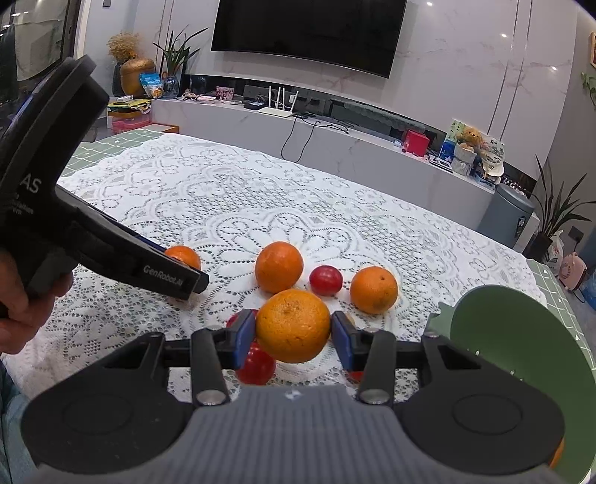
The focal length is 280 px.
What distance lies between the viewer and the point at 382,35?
1.18 metres

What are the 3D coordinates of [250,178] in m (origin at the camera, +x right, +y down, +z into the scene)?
(-0.076, -0.127, 0.474)

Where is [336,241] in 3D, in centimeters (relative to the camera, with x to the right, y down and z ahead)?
(5.5, -1.2, 35.9)

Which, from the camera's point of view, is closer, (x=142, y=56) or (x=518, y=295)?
(x=518, y=295)

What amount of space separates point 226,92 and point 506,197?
6.325 feet

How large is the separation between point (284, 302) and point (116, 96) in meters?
2.72

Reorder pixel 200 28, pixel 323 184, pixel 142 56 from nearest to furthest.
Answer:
1. pixel 323 184
2. pixel 200 28
3. pixel 142 56

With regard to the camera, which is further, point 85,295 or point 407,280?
point 407,280

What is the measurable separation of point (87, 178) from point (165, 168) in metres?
0.15

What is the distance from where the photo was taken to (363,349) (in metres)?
0.10

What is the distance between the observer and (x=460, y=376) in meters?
0.06

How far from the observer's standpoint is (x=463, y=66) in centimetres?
116.1

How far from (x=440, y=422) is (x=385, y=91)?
5.916ft

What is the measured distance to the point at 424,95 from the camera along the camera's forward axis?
1.36 meters

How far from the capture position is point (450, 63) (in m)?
1.19

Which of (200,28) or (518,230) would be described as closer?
(518,230)

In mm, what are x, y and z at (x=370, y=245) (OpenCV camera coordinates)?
(103, -7, 367)

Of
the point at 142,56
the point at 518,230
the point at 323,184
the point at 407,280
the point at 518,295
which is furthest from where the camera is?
the point at 142,56

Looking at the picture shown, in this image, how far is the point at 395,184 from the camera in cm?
148.3

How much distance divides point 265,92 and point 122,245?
1.88 meters

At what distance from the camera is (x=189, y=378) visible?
0.18 metres

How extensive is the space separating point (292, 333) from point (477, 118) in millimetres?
1840

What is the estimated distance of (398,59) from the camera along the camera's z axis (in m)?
1.29
